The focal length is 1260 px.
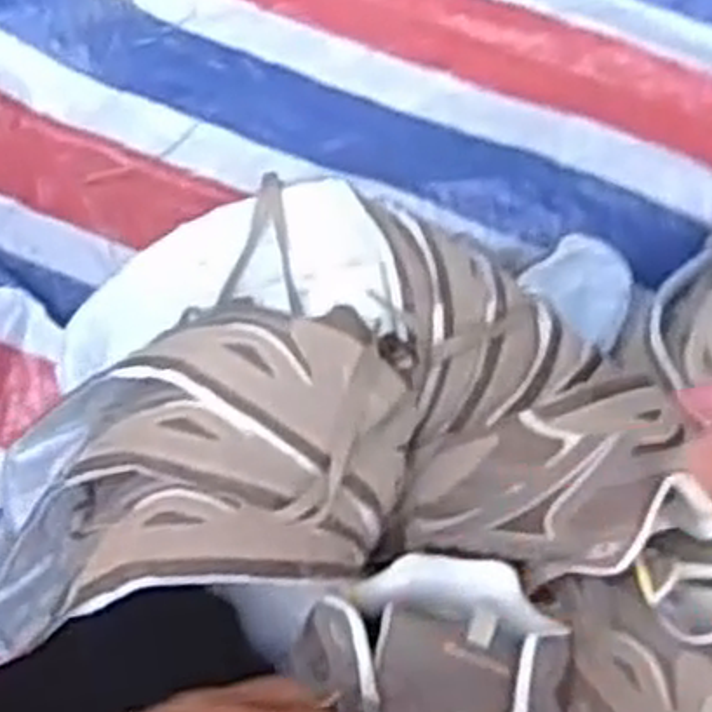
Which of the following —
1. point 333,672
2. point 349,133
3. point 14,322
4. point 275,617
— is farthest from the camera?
point 349,133

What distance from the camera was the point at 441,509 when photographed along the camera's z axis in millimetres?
698

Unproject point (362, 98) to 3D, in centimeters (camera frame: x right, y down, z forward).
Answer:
(0.4, -21.0, 105.4)

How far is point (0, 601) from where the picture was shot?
0.662 m

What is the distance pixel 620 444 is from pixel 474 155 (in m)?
0.429

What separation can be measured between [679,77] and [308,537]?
25.67 inches

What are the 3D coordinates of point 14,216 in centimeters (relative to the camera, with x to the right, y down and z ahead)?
(-27.3, -11.2, 99.6)

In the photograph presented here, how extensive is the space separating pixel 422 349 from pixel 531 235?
375mm

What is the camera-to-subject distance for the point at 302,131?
1.046m

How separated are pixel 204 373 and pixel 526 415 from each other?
0.583 feet

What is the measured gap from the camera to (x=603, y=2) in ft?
3.627

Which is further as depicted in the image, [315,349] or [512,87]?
[512,87]

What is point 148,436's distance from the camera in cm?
58.2

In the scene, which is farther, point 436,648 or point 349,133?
point 349,133

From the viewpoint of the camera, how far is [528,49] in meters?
1.100

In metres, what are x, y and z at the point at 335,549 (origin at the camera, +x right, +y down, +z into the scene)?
(-0.010, 0.093, 0.601)

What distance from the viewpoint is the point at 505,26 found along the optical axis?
110.3 cm

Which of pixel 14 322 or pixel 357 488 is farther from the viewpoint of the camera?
pixel 14 322

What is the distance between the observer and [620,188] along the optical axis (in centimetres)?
106.4

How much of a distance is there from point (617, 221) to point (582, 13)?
0.191 metres

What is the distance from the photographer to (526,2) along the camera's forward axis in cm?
110.6

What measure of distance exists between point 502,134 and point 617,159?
0.095 meters

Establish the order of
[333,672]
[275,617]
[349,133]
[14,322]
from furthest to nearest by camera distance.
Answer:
[349,133]
[14,322]
[275,617]
[333,672]
